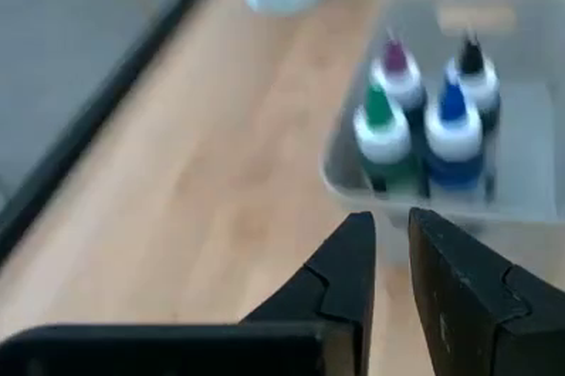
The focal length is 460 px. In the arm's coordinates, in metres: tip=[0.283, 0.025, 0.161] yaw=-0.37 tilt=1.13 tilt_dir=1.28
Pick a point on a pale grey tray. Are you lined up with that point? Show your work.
Pale grey tray: pixel (521, 20)
Spot straight below the gripper: below the image
Error right in the image ≈ 0.103 m
Error up in the image ≈ 0.240 m
Image right, in the arm's axes = (cos(yaw), sin(yaw)) = (cos(-0.37), sin(-0.37)) = (0.932, -0.362)
Image up, in the arm's axes = (-sin(yaw), cos(yaw)) = (0.362, 0.932)
Move = error right × image right + error up × image up = 0.103 × (0.932, -0.362) + 0.240 × (0.362, 0.932) = (0.183, 0.186) m
New position = tip + move = (0.283, 0.025) + (0.183, 0.186) = (0.466, 0.211) m
Distance to move = √(0.183² + 0.186²) = 0.261 m
Lined up (within 0.02 m)? 0.261 ≥ 0.02, so no
